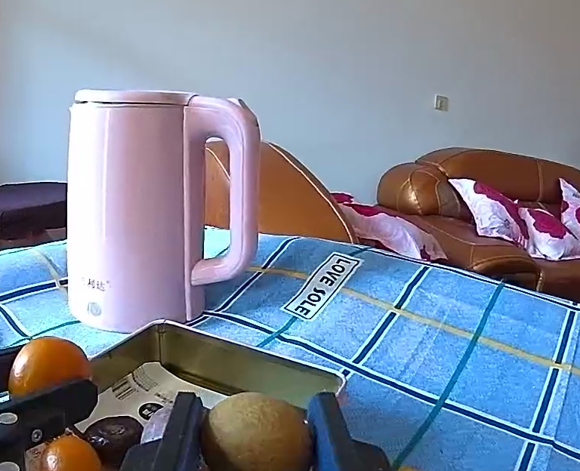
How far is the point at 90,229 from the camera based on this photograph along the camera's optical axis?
1.254ft

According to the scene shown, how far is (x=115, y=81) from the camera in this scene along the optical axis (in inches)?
81.10

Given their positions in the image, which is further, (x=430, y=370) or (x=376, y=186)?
(x=376, y=186)

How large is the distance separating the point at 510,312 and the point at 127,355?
32.1cm

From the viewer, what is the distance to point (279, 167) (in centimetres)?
130.2

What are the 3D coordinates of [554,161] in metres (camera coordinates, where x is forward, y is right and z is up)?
(3.067, 1.996, 0.603)

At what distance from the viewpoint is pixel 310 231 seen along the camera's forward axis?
1.147 metres

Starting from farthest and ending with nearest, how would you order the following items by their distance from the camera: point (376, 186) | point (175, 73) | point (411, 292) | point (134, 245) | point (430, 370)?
point (376, 186) > point (175, 73) > point (411, 292) > point (134, 245) > point (430, 370)

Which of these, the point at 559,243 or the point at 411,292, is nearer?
the point at 411,292

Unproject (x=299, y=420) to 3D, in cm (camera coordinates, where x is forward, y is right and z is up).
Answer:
(10.3, 0.3, -4.3)

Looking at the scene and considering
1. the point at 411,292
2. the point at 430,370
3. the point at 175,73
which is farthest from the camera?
the point at 175,73

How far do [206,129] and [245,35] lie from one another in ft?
6.757

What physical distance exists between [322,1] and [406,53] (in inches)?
23.04

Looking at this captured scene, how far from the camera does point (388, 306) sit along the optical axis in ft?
1.357

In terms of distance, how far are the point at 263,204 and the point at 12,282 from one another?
0.814 meters

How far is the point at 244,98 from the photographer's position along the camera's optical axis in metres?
2.291

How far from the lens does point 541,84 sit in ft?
9.430

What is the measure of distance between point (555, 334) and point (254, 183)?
11.48 inches

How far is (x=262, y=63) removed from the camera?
2.275 m

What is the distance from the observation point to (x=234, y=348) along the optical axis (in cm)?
30.8

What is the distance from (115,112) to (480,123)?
2864 mm

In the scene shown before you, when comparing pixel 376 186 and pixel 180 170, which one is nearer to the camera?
pixel 180 170

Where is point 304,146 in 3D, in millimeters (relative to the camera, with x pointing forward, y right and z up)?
(2462, 82, 476)
